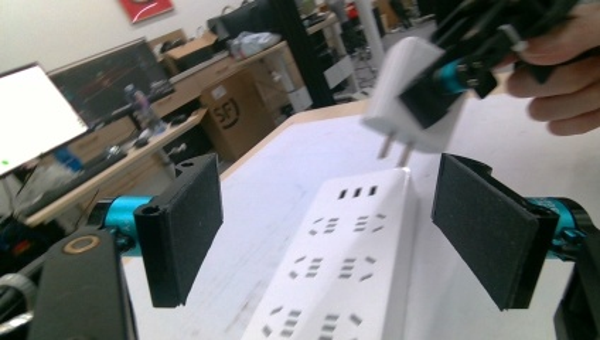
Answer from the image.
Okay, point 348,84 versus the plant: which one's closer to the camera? not in this picture
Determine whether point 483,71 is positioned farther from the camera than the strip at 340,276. no
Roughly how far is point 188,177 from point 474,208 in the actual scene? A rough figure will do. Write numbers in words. eight centimetres
